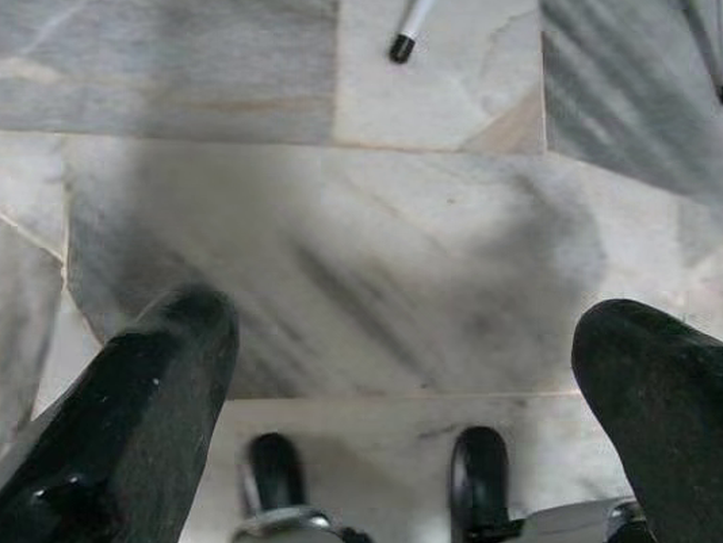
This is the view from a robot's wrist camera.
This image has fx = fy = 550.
How far is the surface at (88,275) from the floor at (339,243)?
=> About 299 mm
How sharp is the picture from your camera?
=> Somewhat soft and slightly blurry.
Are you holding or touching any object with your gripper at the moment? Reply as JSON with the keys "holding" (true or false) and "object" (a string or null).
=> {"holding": false, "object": null}
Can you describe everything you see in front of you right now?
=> I'm looking down at a floor of white and grey marble-like pieces with thin seams between them. Dark, rounded gripper fingers reach in from the bottom and lower sides of the view. At the top edge, part of a thin white object with a black tip is visible, and a bit of something dark and thin shows at the upper right.
